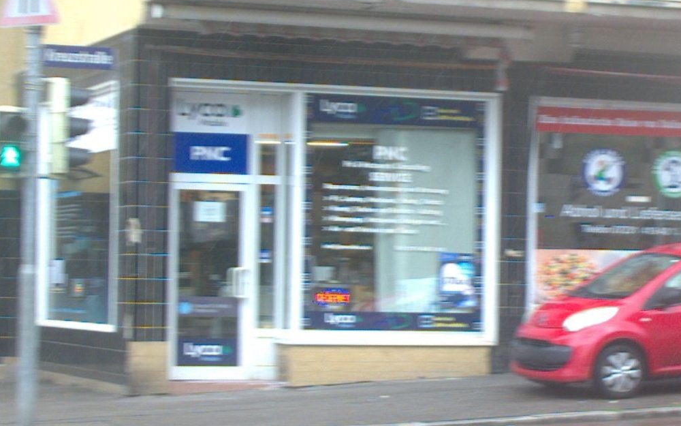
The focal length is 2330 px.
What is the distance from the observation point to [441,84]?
2530cm

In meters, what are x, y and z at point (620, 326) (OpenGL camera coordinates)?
(2.72, -1.10, -22.73)

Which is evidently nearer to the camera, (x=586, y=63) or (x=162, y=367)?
(x=162, y=367)

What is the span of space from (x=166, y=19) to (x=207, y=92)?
1.29m

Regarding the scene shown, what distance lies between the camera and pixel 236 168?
25.0 metres

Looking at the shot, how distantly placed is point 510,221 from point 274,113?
2880 mm

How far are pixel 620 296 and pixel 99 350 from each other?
6.35 metres

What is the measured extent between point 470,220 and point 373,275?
47.8 inches

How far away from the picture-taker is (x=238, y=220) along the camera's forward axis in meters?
25.0

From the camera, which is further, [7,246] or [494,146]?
[7,246]

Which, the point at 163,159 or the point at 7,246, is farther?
the point at 7,246

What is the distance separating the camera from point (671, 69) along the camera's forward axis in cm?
2638

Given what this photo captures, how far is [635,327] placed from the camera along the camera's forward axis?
74.6 ft

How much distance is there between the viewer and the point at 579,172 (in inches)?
1251

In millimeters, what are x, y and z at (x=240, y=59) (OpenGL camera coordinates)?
(-1060, 1603, -24562)

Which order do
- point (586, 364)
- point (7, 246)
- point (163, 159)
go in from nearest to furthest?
point (586, 364), point (163, 159), point (7, 246)

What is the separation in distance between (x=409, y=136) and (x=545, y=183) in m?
1.61

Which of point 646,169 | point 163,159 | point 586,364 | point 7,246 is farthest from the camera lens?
point 7,246

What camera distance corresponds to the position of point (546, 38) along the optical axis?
25102 mm

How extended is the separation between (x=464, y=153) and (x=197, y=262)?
3196 mm

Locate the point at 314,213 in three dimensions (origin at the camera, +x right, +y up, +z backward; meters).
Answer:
(-0.28, 0.00, -24.83)

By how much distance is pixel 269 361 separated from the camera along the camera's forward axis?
82.4 feet

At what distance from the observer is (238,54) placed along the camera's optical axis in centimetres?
2446
